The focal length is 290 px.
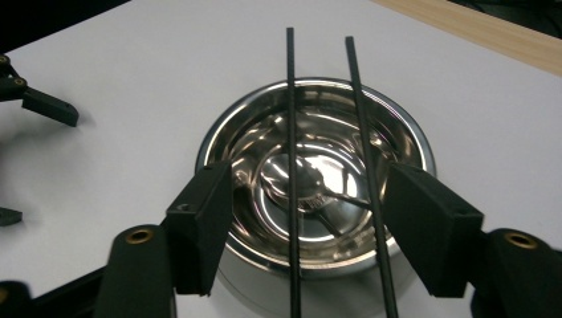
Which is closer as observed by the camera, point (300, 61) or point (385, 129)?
point (385, 129)

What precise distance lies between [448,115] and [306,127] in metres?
0.127

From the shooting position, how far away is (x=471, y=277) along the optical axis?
0.069 metres

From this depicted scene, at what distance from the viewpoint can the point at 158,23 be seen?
1.177 ft

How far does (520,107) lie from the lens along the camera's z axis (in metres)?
0.242

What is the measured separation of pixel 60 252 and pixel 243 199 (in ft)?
0.453

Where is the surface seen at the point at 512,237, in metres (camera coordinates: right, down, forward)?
(0.052, 0.018, 0.064)

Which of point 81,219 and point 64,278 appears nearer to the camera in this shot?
point 64,278

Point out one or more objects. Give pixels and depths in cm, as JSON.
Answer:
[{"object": "steel bowl", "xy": [318, 164], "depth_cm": 21.1}]

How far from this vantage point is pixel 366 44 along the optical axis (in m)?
0.304

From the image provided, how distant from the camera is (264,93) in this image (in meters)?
0.203

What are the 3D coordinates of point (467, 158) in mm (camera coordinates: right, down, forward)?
(143, 0, 219)

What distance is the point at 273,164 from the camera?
0.208m

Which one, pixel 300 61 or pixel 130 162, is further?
pixel 300 61

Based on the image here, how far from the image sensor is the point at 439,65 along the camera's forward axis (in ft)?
0.914

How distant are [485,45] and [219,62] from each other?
29.9 centimetres

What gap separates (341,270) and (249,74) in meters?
0.217

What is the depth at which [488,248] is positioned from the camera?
0.064 meters
